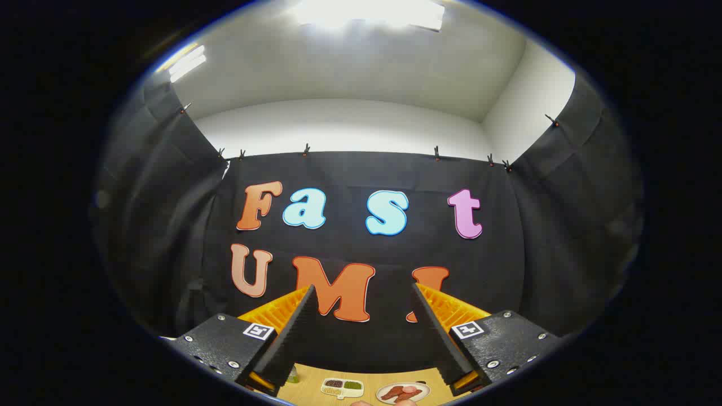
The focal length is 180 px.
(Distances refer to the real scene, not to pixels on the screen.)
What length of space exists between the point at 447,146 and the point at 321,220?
1642 millimetres

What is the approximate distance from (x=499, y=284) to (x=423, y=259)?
0.413m

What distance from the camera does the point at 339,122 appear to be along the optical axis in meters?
1.767

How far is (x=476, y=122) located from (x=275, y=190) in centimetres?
253.9

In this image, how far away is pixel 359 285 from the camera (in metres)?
0.682

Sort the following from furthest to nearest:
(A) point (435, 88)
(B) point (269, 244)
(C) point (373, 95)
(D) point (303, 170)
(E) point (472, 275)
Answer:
(C) point (373, 95) > (A) point (435, 88) > (D) point (303, 170) > (B) point (269, 244) > (E) point (472, 275)

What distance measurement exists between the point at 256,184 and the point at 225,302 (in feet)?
3.039

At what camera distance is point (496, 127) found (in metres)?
1.597

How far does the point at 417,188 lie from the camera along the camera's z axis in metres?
0.827

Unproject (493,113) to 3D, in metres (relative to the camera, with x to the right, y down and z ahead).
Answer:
(1.557, -1.368, 1.556)

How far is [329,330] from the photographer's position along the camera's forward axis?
0.625 metres

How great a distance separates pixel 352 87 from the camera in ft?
5.515

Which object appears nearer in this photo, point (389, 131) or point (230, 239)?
point (230, 239)

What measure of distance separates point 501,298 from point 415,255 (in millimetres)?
512

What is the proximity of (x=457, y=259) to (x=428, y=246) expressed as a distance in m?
0.149

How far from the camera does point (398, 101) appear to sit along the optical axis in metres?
1.876

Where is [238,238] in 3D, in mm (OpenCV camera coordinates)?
(-719, 181, 849)

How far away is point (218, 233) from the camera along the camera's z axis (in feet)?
2.863

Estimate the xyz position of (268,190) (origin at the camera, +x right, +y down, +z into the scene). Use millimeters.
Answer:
(-551, -128, 937)

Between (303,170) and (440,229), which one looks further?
(303,170)

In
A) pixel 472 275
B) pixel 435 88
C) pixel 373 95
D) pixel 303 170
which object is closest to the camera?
pixel 472 275

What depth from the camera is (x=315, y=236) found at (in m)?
0.784

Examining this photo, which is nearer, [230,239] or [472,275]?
[472,275]
